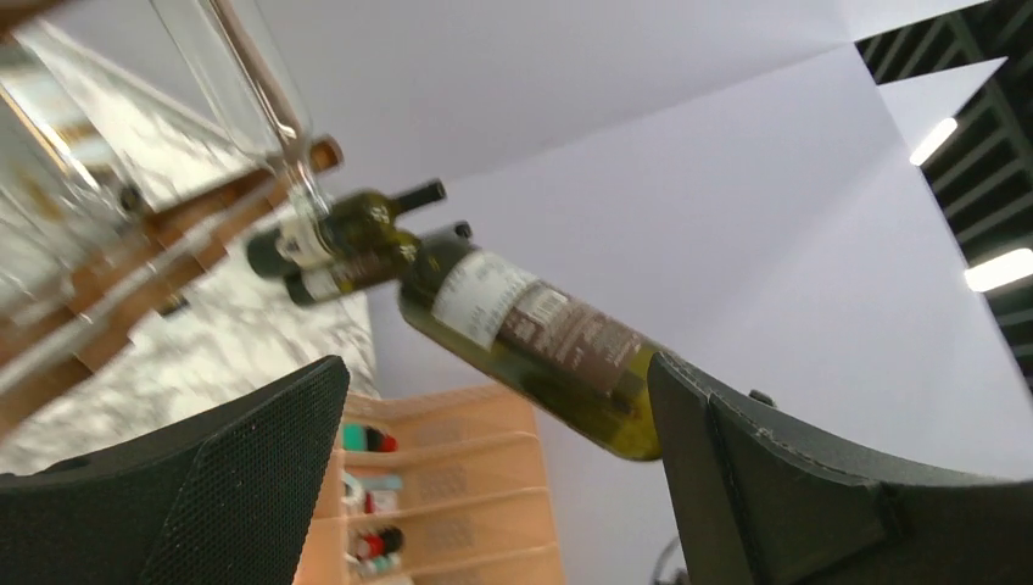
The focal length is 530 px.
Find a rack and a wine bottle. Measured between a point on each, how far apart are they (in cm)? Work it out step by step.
Rack: pixel (472, 517), depth ~ 83.7 cm
Wine bottle: pixel (378, 265), depth ~ 74.7 cm
Difference in the image plane ~ 41.5 cm
Depth difference = 83.7 - 74.7 = 9.0 cm
Total distance = sqrt(difference in the image plane**2 + depth difference**2) = sqrt(41.5**2 + 9.0**2) = 42.5 cm
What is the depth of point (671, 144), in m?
0.924
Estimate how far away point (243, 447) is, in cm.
9.1
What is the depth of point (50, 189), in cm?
47.6
